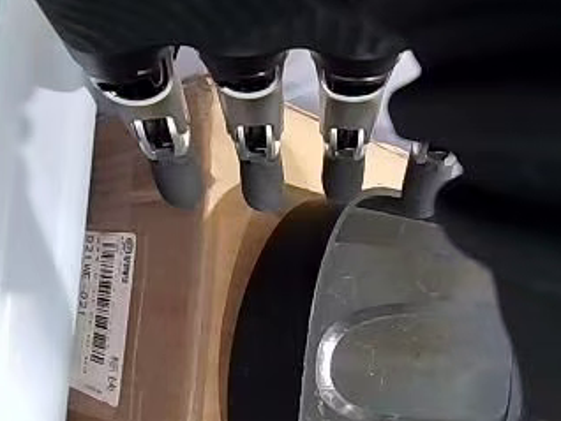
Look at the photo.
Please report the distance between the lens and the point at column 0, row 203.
12.1 cm
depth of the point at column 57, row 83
13.2 cm
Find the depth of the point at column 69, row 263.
12.5 cm
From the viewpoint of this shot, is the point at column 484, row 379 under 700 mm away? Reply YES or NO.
YES
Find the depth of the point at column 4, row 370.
11.3 cm
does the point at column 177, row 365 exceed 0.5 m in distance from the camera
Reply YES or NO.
NO
